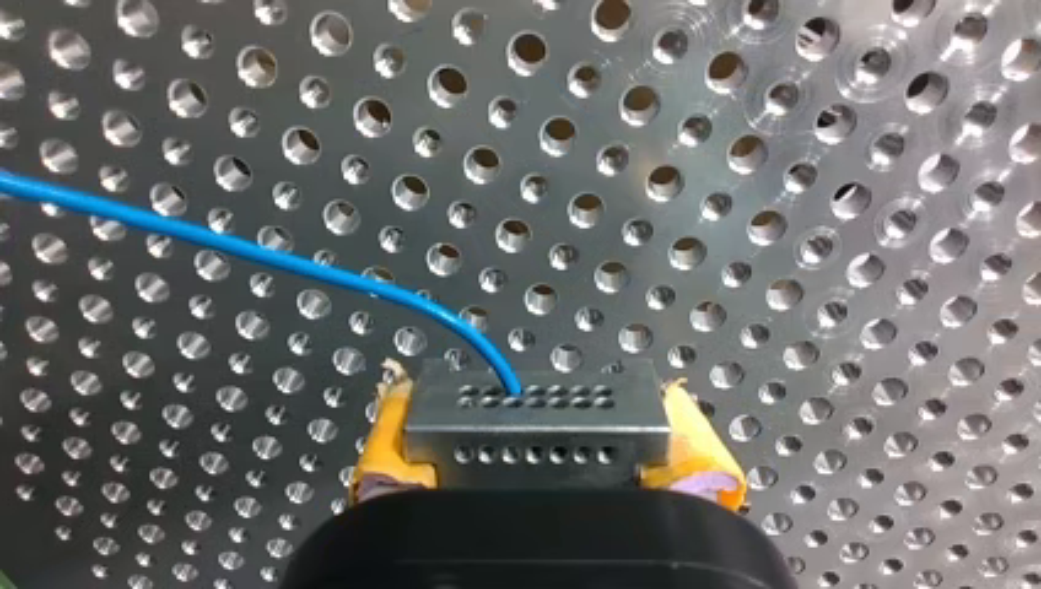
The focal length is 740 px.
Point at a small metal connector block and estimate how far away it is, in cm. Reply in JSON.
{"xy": [565, 435], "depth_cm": 11.0}
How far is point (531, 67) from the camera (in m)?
0.17
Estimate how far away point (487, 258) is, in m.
0.19
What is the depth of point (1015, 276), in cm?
18.6
